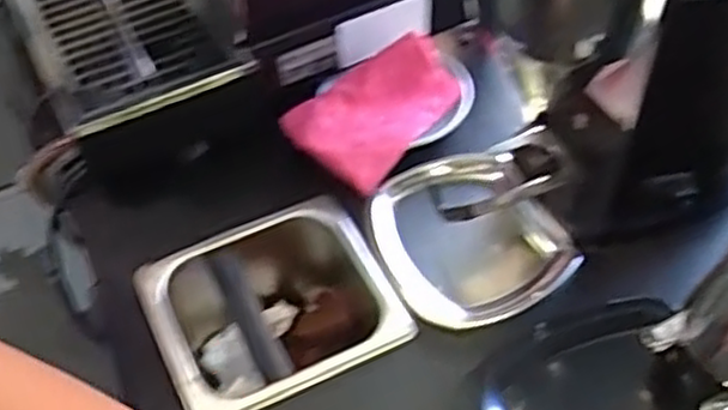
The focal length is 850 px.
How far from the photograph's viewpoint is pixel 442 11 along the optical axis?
798 millimetres

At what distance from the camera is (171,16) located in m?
0.909

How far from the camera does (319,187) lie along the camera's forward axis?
746 millimetres

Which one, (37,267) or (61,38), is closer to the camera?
(61,38)

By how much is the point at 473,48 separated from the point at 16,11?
475mm

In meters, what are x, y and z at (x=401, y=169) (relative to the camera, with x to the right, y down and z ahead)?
(0.032, -0.030, 0.731)

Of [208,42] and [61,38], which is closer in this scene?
[208,42]

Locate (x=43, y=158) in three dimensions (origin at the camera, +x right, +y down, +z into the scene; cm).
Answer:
(-29.5, -4.2, 77.2)

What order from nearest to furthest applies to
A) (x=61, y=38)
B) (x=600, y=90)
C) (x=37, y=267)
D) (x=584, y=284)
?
1. (x=600, y=90)
2. (x=584, y=284)
3. (x=61, y=38)
4. (x=37, y=267)

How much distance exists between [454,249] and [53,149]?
0.377m

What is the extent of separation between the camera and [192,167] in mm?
753

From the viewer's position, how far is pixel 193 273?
0.742 m

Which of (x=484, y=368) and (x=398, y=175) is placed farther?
(x=398, y=175)

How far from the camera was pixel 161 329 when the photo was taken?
25.37 inches

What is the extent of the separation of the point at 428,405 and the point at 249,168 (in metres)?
0.277

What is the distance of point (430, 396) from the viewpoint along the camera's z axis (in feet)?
1.967

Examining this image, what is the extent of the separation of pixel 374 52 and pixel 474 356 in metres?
0.306

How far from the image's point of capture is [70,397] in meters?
0.356

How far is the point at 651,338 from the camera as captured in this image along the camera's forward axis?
48.7cm

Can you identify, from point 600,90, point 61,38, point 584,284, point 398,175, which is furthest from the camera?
point 61,38

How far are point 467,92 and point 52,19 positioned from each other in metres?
0.445

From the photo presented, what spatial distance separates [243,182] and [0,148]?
131.8 cm

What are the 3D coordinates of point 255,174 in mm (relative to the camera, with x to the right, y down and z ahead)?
(-97, -27, 755)
